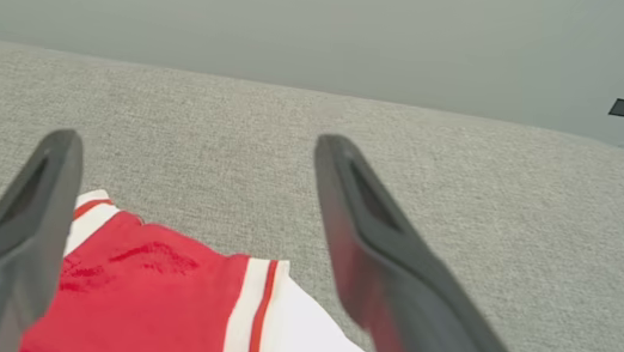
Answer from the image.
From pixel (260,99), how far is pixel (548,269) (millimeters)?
Approximately 182 millimeters.
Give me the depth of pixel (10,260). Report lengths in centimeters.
That's 7.4 centimeters.
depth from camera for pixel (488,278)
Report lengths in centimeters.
The depth is 29.7 centimeters.
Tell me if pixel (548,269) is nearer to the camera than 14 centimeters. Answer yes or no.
no
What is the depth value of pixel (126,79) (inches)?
14.3 inches or so.
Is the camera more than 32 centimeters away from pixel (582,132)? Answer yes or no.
yes
